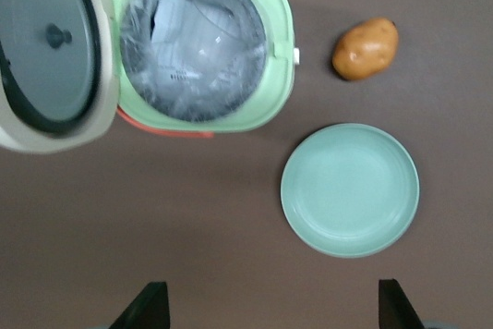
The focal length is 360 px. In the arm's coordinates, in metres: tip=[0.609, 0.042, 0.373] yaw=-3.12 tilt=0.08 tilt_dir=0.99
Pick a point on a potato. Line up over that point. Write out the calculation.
Potato: at (366, 49)
Where the gripper would land: (305, 143)
Offset right in the picture ≈ 0.080 m
Offset up in the picture ≈ 0.123 m
Picture right, in the arm's axes = (cos(yaw), sin(yaw)) = (cos(-3.12), sin(-3.12)) = (-1.000, -0.022)
Picture up, in the arm's axes = (-sin(yaw), cos(yaw)) = (0.022, -1.000)
Move = offset right * picture right + offset up * picture up = 0.080 * (-1.000, -0.022) + 0.123 * (0.022, -1.000) = (-0.077, -0.125) m
New position = tip + move = (0.609, 0.042) + (-0.077, -0.125) = (0.532, -0.083) m
Distance to move = sqrt((-0.077)^2 + (-0.125)^2) = 0.147 m
Lined up to begin with (within 0.02 m)? 0.147 >= 0.02, so no
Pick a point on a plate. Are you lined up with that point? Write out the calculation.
Plate: at (349, 181)
Where the gripper would land: (305, 143)
Offset right in the picture ≈ 0.064 m
Offset up in the picture ≈ -0.060 m
Picture right, in the arm's axes = (cos(yaw), sin(yaw)) = (cos(-3.12), sin(-3.12)) = (-1.000, -0.022)
Picture up, in the arm's axes = (-sin(yaw), cos(yaw)) = (0.022, -1.000)
Move = offset right * picture right + offset up * picture up = 0.064 * (-1.000, -0.022) + (-0.060) * (0.022, -1.000) = (-0.065, 0.059) m
New position = tip + move = (0.609, 0.042) + (-0.065, 0.059) = (0.544, 0.101) m
Distance to move = sqrt((-0.065)^2 + 0.059^2) = 0.088 m
Lined up (within 0.02 m)? 0.088 >= 0.02, so no
